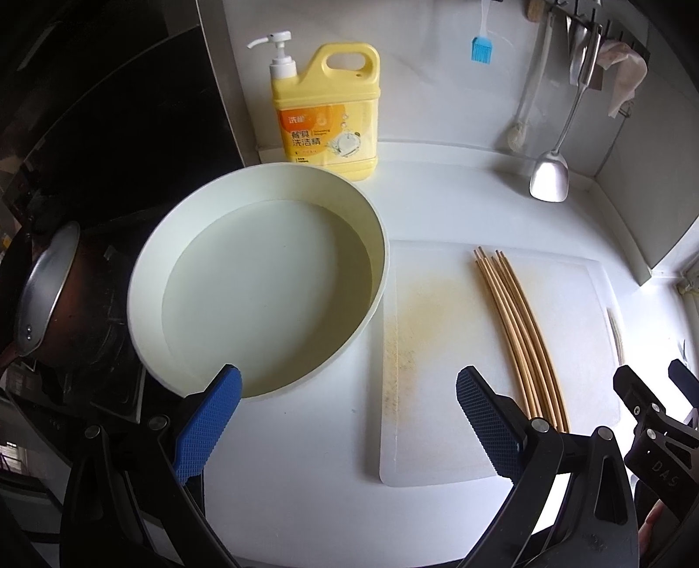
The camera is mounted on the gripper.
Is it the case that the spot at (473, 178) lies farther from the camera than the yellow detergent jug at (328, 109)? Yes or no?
yes
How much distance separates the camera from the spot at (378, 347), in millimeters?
Its depth is about 268 mm.
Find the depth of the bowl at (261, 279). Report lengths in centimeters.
28.9 cm or so.
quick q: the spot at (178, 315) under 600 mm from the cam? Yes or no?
yes
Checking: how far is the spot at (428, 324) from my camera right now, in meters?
The depth is 0.269 m.
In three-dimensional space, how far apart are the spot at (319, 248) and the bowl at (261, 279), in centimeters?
The distance is about 7.5 cm.
